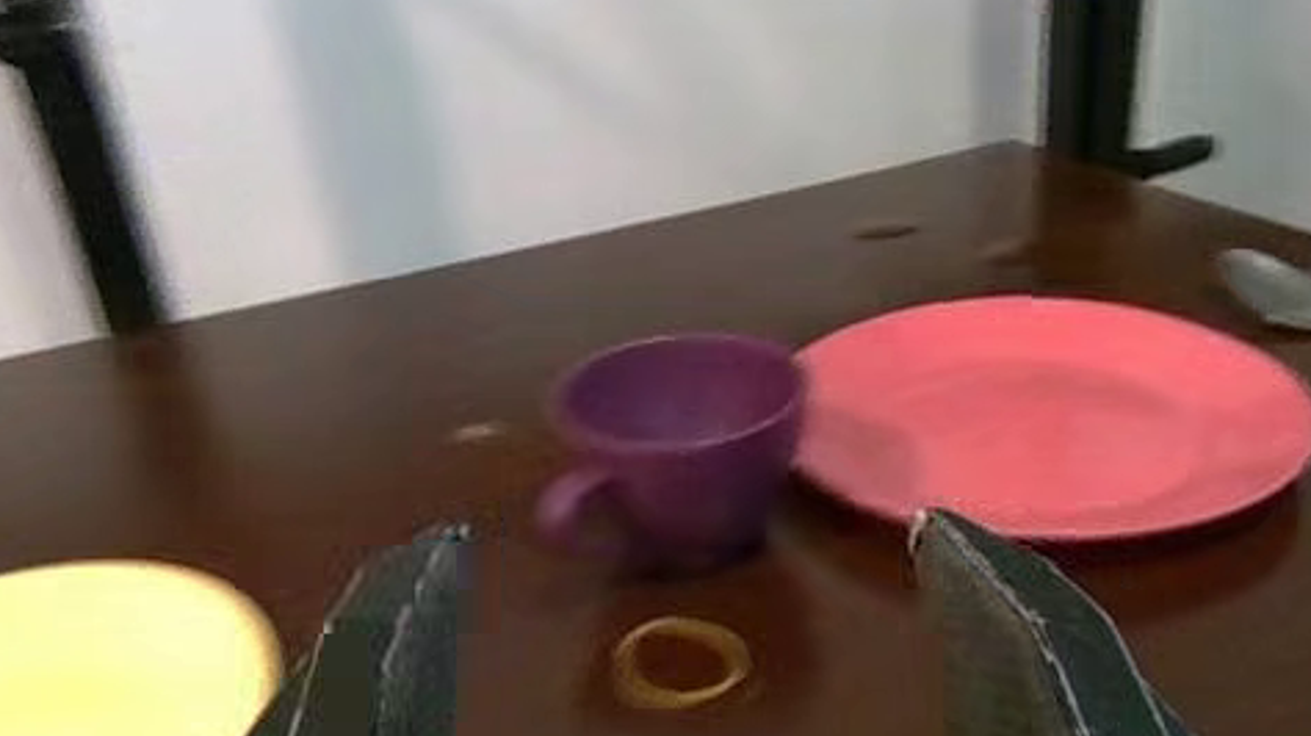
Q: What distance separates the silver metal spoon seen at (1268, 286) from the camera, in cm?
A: approximately 51.5 cm
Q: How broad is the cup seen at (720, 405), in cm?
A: approximately 7.4 cm
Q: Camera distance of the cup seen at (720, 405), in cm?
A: approximately 40.8 cm
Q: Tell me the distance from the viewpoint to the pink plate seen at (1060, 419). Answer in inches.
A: approximately 17.3 in
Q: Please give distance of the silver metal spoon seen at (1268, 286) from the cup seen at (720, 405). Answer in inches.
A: approximately 11.4 in
